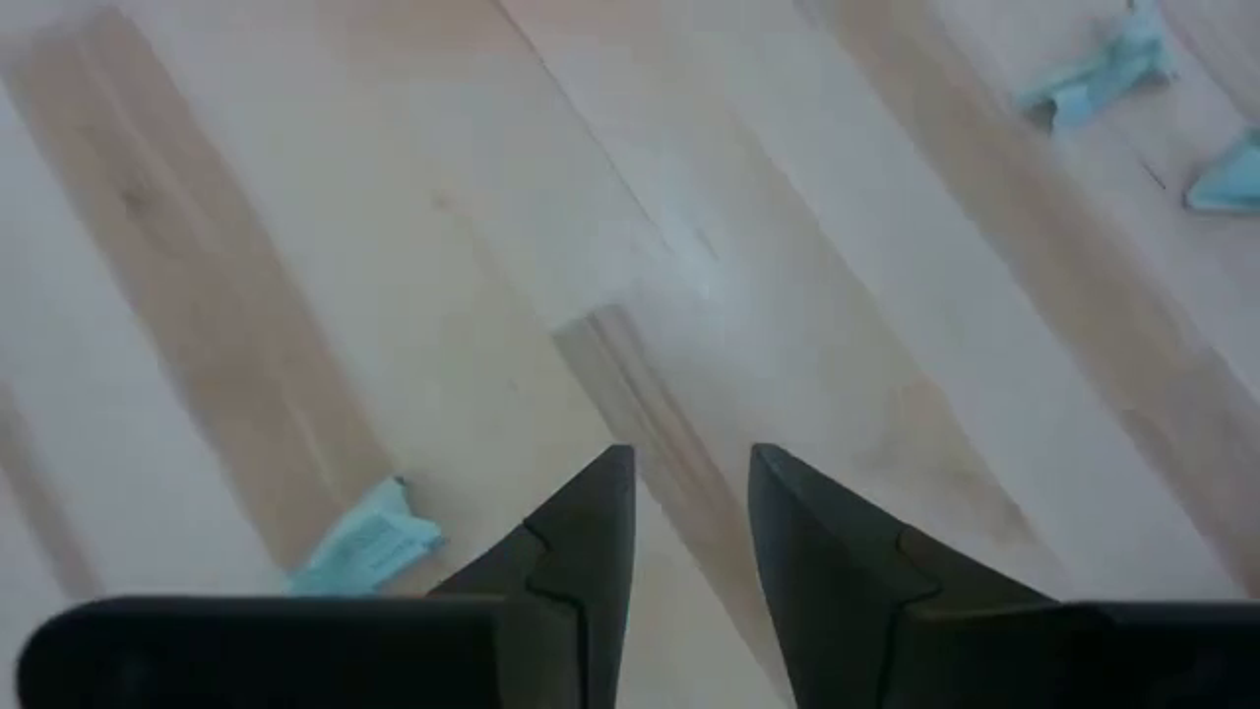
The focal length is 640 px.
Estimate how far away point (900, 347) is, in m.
0.190
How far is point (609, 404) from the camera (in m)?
0.178
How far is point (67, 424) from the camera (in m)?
0.163
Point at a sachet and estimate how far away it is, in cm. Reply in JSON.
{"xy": [369, 542], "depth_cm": 15.5}
